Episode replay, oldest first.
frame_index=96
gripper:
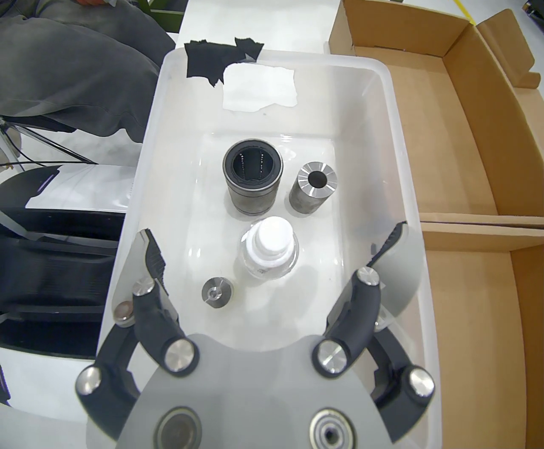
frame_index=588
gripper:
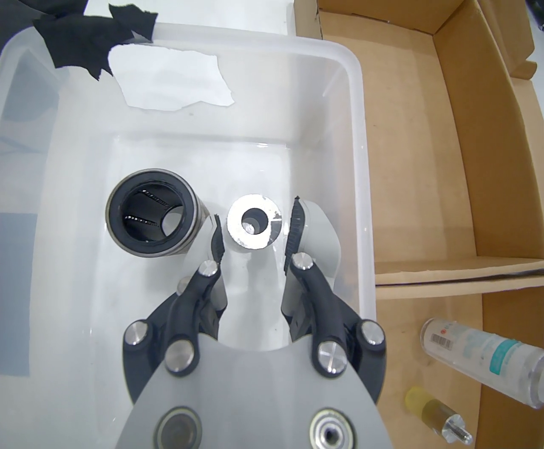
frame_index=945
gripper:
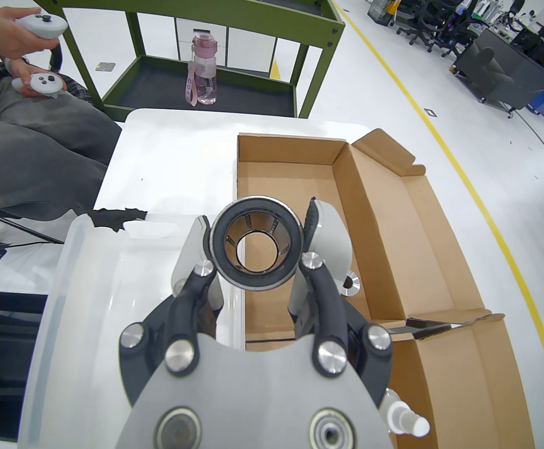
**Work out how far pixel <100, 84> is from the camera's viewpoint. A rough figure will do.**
About 1327 millimetres.

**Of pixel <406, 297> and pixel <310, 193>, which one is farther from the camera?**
Pixel <310, 193>.

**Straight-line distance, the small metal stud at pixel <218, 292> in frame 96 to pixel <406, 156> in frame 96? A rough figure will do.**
About 178 millimetres.

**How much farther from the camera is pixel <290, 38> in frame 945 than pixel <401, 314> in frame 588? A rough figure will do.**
246 millimetres.

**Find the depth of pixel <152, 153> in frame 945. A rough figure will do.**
About 400 millimetres.

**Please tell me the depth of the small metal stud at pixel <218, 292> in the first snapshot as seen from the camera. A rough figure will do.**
About 160 millimetres.

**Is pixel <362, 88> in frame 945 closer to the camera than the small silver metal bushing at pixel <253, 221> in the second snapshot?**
No.

